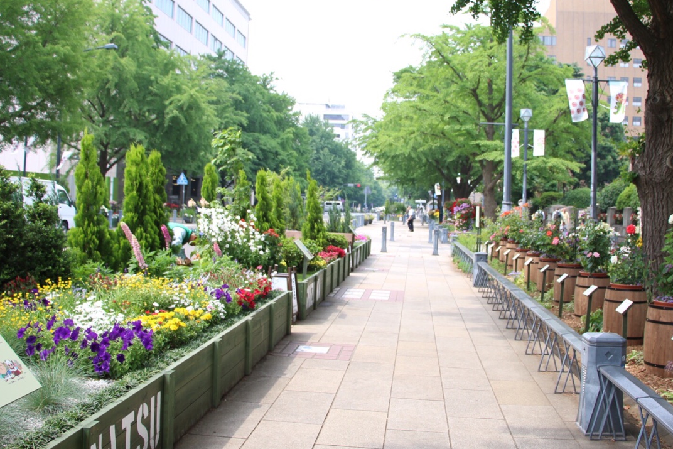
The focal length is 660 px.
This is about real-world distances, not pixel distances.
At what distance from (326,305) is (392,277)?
5.89m

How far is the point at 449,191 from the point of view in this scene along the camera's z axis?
6727cm

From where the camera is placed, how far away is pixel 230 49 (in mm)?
70566

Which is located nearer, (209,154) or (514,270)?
(514,270)

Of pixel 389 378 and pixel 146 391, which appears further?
pixel 389 378

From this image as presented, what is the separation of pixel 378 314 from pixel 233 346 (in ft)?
17.7

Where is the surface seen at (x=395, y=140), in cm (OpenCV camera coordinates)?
(307, -435, 3403)

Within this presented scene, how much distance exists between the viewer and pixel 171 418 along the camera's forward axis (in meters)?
4.91

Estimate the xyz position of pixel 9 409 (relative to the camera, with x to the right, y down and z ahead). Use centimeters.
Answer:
(-185, 105, 395)

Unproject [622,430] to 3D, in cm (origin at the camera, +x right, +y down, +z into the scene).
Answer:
(235, 169, 541)

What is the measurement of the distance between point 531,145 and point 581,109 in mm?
16048

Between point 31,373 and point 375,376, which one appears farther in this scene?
point 375,376

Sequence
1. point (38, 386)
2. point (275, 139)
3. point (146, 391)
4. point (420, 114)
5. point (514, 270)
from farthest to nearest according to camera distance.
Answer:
point (275, 139) → point (420, 114) → point (514, 270) → point (146, 391) → point (38, 386)

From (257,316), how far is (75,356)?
9.58ft

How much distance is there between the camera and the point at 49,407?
410cm

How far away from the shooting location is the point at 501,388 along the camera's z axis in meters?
6.95

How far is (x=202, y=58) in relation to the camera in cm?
5338

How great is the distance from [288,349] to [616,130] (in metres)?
64.3

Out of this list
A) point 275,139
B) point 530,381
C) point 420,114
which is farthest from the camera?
point 275,139

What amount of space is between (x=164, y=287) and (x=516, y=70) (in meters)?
27.9

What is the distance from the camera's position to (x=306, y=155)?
62378 millimetres

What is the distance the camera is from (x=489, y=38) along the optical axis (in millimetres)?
31543

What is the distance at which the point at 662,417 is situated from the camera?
4192 millimetres
